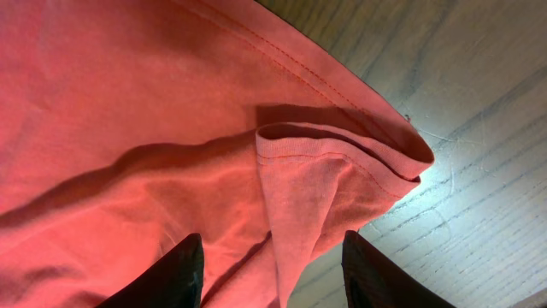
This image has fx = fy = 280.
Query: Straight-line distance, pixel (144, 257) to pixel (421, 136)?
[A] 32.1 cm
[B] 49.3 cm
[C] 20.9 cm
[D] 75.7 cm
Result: [C] 20.9 cm
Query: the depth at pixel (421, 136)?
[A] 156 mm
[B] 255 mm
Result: [A] 156 mm
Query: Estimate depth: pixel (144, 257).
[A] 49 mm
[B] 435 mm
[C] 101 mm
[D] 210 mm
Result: [D] 210 mm
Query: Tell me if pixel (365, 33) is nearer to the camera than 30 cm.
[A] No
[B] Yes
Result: [B] Yes
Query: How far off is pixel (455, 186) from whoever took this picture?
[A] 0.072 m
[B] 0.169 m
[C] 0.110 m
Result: [B] 0.169 m
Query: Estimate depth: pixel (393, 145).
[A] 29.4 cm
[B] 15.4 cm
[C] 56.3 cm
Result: [B] 15.4 cm
